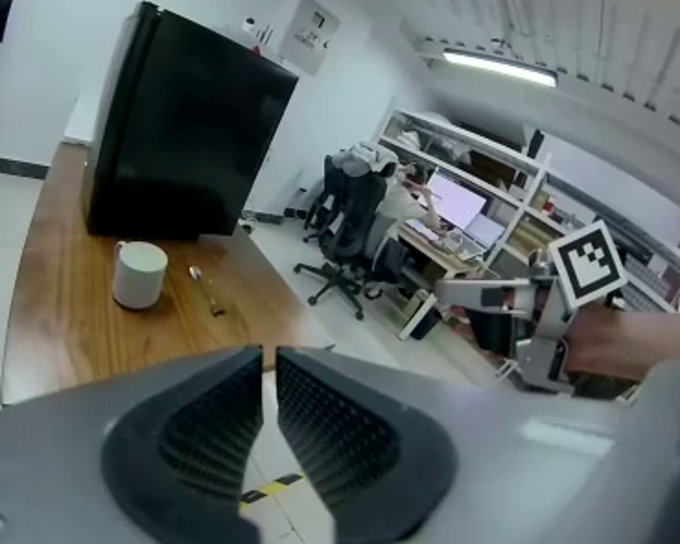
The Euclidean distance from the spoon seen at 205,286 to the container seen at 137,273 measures 193 mm.
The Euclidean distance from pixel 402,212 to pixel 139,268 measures 1727 mm.
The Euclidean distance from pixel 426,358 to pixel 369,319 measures 568 mm.
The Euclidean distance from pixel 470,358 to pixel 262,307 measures 2719 mm.
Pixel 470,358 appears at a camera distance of 2766 mm.
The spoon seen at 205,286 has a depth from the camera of 544 mm.
